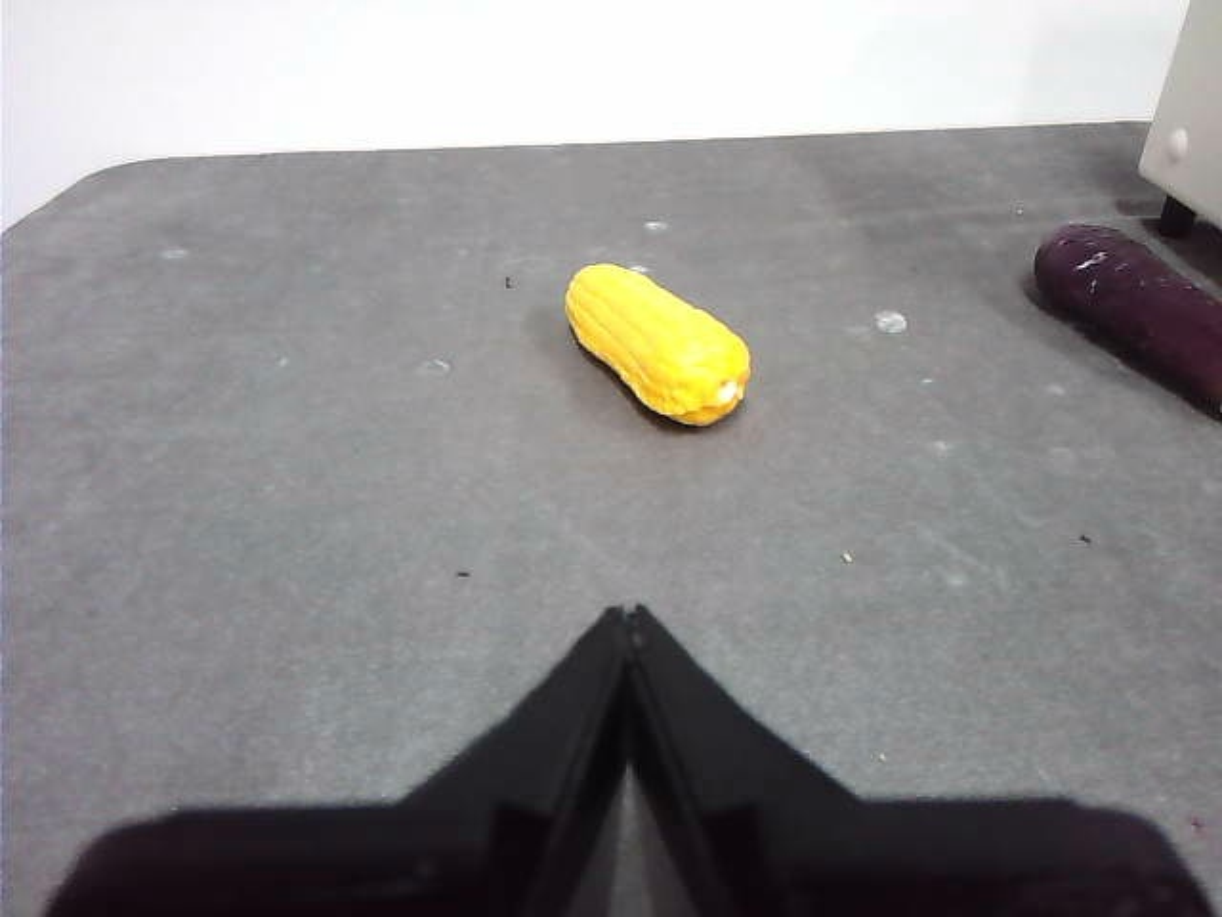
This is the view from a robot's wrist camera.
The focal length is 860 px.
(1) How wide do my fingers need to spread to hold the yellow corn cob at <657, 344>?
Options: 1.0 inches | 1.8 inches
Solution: 1.8 inches
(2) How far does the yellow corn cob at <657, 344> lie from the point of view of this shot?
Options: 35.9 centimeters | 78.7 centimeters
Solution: 35.9 centimeters
